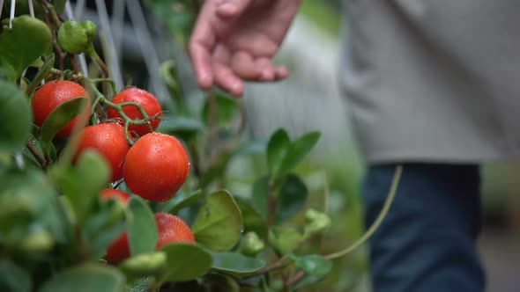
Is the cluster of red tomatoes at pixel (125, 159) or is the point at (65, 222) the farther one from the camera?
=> cluster of red tomatoes at pixel (125, 159)
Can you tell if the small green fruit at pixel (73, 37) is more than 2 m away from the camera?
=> no
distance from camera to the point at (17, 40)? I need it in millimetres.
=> 733
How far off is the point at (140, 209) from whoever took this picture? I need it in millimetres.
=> 668
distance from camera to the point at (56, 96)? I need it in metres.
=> 0.760
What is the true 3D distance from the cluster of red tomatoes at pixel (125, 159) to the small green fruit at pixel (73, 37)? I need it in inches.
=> 5.7
